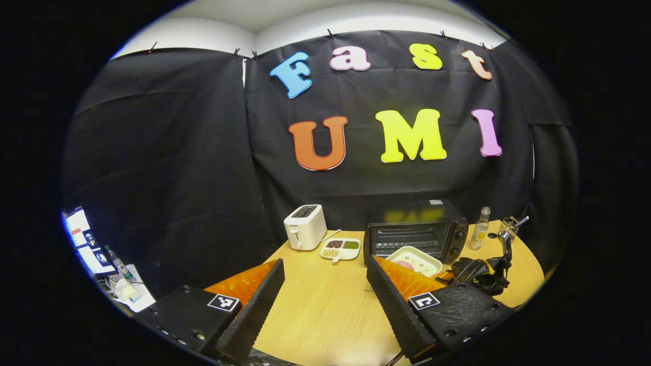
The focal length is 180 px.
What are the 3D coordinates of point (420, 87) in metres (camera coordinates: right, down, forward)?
(0.484, -0.561, 0.680)

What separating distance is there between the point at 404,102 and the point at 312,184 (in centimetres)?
67.3

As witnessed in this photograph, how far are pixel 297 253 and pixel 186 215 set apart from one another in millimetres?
554

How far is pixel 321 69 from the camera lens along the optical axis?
2.599 feet

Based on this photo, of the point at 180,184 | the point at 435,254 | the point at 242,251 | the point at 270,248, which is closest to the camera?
the point at 435,254

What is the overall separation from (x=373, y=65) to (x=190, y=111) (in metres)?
0.978

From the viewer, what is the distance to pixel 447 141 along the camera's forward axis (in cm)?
69.2

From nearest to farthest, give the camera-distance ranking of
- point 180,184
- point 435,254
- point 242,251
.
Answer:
point 435,254
point 180,184
point 242,251

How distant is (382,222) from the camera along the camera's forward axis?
0.474 meters

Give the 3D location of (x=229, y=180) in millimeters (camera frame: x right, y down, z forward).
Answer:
(-480, -17, 785)

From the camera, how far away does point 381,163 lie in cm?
79.2

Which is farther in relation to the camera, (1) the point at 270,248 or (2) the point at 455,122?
(1) the point at 270,248

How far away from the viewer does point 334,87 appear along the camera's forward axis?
797 millimetres

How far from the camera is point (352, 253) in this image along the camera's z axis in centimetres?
57.4

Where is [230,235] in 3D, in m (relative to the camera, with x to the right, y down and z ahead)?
(-0.492, 0.305, 0.771)

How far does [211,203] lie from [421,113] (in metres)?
1.136

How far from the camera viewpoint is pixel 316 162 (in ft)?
2.843

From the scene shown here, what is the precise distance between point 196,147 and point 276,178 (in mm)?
463

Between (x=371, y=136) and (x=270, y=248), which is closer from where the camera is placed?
(x=371, y=136)

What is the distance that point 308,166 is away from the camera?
87.7 cm

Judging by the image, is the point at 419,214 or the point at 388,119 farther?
the point at 388,119

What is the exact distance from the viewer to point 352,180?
0.836 m

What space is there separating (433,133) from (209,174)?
1.107 m
